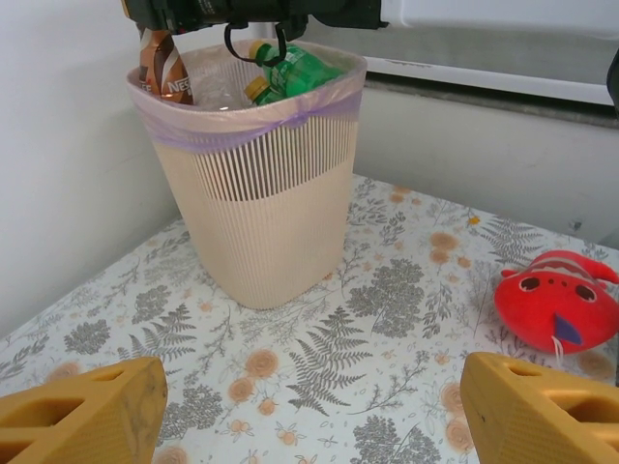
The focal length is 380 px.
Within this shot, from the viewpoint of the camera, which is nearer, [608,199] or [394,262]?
[394,262]

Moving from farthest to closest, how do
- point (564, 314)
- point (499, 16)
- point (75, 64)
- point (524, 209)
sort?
point (524, 209) > point (75, 64) > point (564, 314) > point (499, 16)

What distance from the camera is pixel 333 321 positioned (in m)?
0.527

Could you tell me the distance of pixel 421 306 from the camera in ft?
1.770

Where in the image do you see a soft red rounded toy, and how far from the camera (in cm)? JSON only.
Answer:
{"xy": [556, 304], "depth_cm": 42.7}

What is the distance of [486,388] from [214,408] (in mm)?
421

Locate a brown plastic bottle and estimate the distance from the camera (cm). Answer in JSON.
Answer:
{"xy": [162, 71], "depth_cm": 41.3}

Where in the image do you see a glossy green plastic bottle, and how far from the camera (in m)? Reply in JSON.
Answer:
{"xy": [298, 71], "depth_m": 0.471}

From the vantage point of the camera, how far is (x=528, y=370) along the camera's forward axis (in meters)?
0.079

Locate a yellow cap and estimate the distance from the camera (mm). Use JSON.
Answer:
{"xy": [253, 89], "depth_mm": 474}

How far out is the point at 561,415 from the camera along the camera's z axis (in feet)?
0.204

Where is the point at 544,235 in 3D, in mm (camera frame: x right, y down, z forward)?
(410, 5, 649)

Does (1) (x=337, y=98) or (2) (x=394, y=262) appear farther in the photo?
(2) (x=394, y=262)

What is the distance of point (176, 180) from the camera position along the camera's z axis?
454 millimetres

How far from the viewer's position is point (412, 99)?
80.4 cm

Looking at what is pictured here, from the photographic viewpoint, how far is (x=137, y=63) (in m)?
0.612

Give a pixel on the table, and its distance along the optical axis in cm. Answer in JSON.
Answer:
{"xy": [387, 388], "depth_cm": 44.8}

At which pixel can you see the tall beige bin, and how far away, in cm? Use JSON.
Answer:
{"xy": [262, 214], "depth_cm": 42.4}

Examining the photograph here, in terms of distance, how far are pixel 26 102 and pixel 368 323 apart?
1.794 ft

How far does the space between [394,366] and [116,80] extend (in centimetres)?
58.7

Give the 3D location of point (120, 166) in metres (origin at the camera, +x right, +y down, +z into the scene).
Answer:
(-0.316, -0.112, 0.647)

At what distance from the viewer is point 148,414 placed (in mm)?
86

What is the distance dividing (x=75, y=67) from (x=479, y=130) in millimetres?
717
